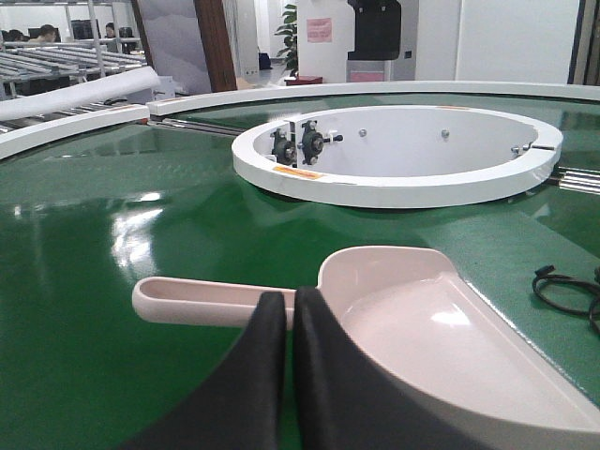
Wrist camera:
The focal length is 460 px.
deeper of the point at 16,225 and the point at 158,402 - the point at 16,225
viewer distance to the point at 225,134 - 1.129 m
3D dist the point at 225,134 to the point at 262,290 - 0.863 m
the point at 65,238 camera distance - 0.585 m
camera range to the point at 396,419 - 0.064 m
